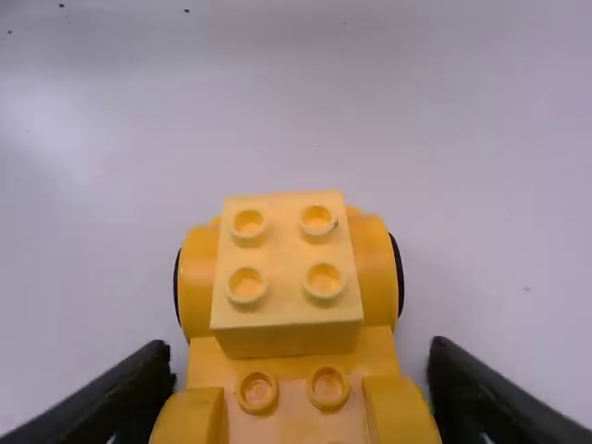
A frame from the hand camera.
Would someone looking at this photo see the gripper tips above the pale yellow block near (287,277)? No.
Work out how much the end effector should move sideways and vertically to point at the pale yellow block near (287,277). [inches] Approximately 0.1 inches left and 1.2 inches up.
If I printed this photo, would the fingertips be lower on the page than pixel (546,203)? Yes.
